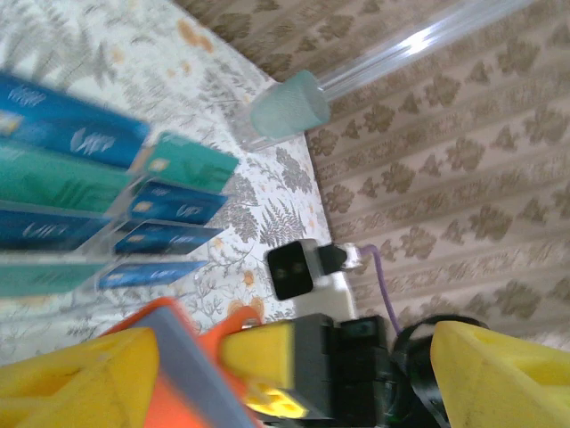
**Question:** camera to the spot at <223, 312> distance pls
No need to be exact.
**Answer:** 39 centimeters

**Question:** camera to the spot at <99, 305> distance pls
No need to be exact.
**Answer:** 28 centimeters

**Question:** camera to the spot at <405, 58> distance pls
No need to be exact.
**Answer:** 72 centimeters

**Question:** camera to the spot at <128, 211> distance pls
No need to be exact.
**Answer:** 25 centimeters

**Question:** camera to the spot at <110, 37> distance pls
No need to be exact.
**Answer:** 37 centimeters

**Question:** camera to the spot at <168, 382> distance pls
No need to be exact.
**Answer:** 15 centimeters

